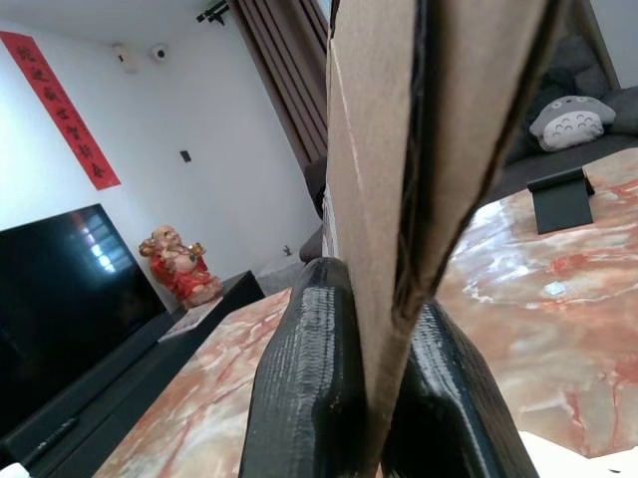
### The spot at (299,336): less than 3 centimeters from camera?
nope

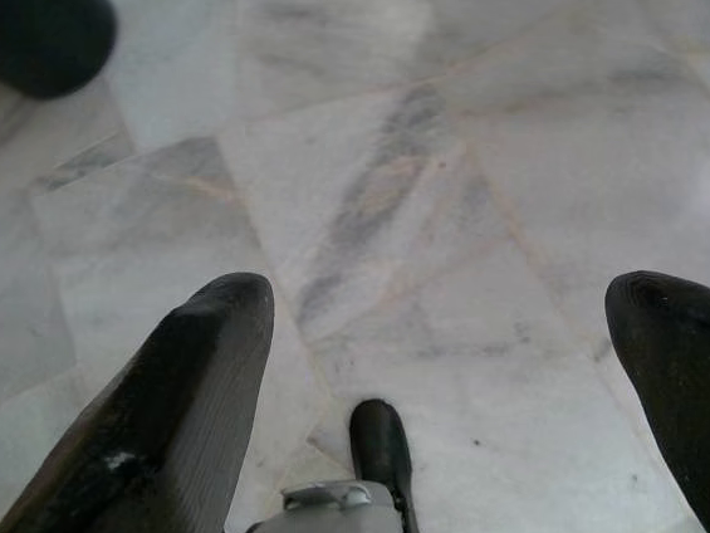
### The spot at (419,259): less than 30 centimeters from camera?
nope

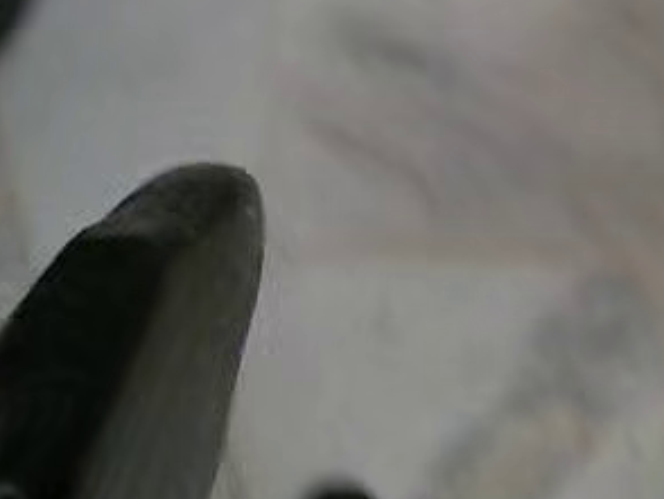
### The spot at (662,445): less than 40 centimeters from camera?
nope

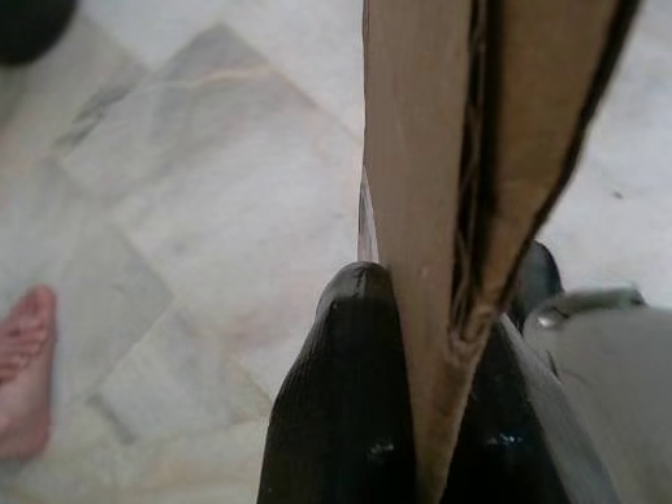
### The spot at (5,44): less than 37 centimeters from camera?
nope

